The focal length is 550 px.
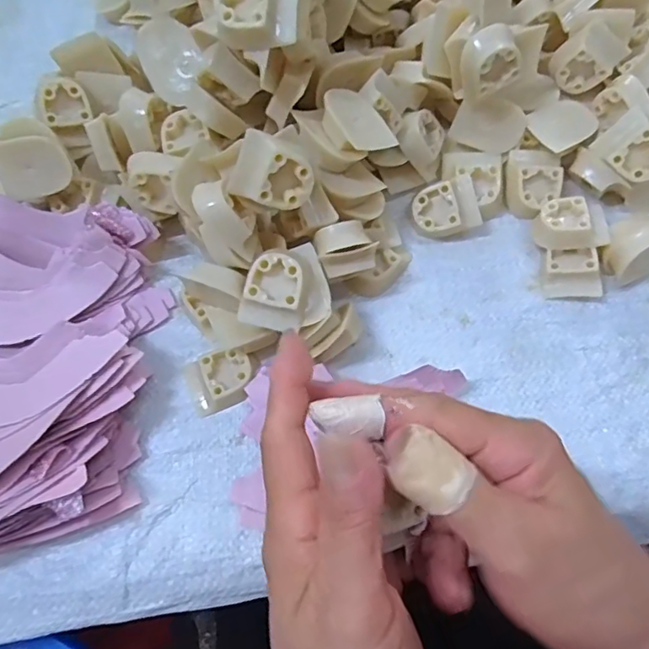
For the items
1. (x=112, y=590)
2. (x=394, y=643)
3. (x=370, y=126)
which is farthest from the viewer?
(x=370, y=126)

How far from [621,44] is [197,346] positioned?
341 mm

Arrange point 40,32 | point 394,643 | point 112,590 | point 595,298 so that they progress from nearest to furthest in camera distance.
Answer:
point 394,643 → point 112,590 → point 595,298 → point 40,32

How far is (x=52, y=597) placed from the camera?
0.974ft

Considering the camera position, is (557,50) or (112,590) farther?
(557,50)

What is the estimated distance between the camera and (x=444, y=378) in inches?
12.69

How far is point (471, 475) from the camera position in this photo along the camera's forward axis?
0.630 feet

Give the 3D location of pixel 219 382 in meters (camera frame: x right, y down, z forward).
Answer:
(-0.064, 0.035, 0.333)

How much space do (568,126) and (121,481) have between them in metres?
0.367

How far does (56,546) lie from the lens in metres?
0.308

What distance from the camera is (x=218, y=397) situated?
330 mm

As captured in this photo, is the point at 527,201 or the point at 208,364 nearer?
the point at 208,364

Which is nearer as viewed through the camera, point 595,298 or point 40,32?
point 595,298

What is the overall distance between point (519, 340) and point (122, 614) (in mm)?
285

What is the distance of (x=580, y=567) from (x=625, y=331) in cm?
22.6

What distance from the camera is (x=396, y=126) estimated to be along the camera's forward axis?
0.360 m

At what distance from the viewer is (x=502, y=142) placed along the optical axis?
0.383 m

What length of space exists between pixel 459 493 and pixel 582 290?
225mm

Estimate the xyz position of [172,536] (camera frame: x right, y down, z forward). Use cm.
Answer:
(-8.6, 12.0, 31.1)

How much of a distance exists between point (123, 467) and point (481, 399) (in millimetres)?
218

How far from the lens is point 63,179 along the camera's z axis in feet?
1.139

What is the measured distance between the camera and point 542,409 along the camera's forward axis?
0.338m

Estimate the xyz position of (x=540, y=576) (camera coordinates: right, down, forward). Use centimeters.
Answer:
(7.0, 8.2, 17.8)
